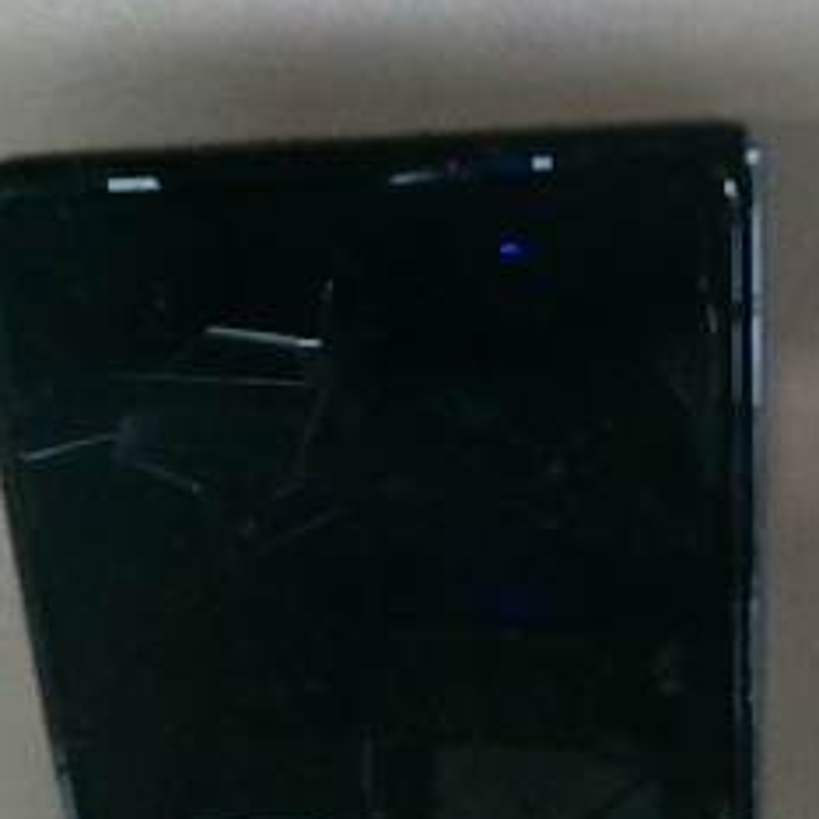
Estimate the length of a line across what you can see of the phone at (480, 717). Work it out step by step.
True size ≈ 6.6 cm
Opposite edges: (47, 717), (757, 717)
Size in the image = 757 - 47 = 710 px
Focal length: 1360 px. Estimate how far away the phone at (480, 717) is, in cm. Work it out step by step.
Depth = focal length · true size / size in the image = 1360 · 6.6 / 710 = 12.6 cm
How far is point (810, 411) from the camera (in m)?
0.14
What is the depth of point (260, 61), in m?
0.12
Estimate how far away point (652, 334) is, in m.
0.11
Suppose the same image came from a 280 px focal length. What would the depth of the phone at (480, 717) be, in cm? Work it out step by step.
Depth = focal length · true size / size in the image = 280 · 6.6 / 710 = 2.6 cm
